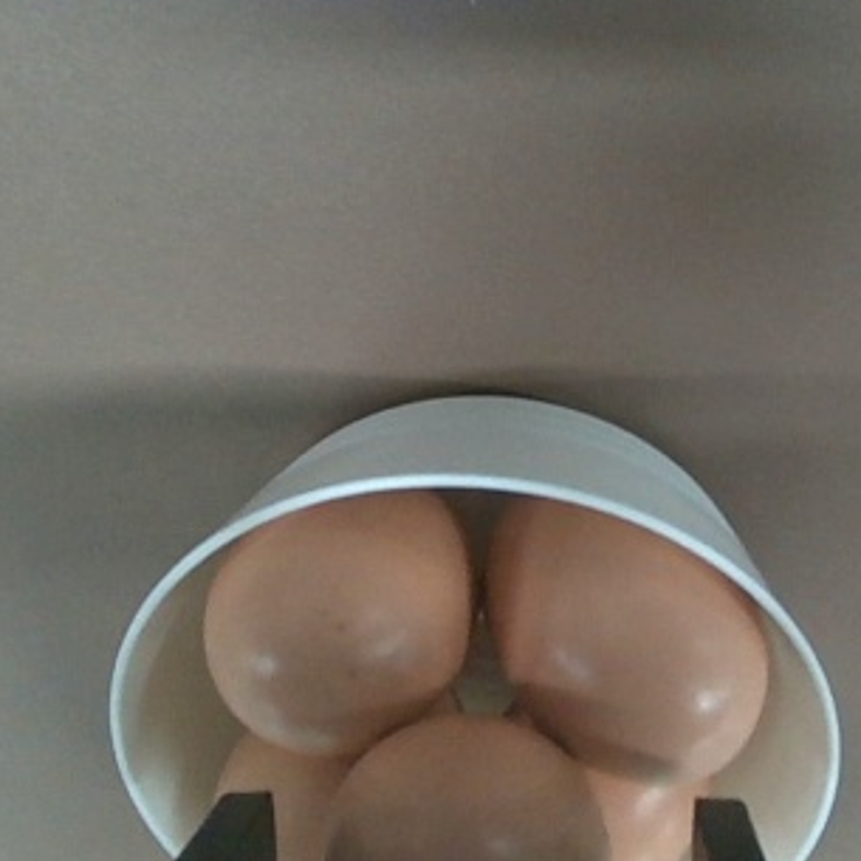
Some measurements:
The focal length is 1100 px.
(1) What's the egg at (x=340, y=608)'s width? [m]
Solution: 0.040
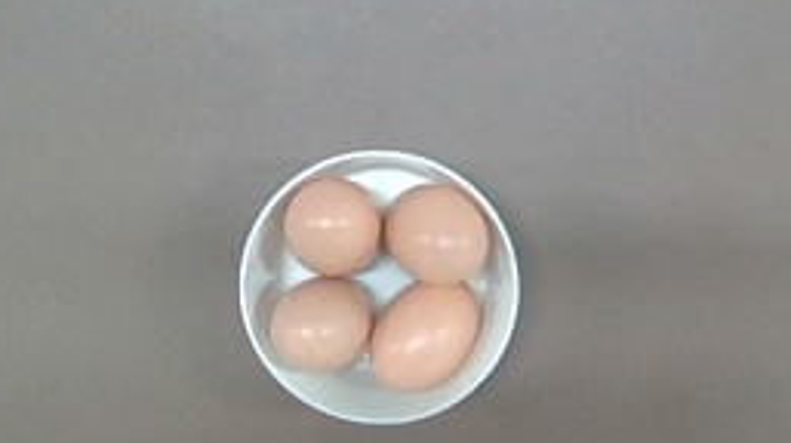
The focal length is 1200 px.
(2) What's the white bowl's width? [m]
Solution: 0.120
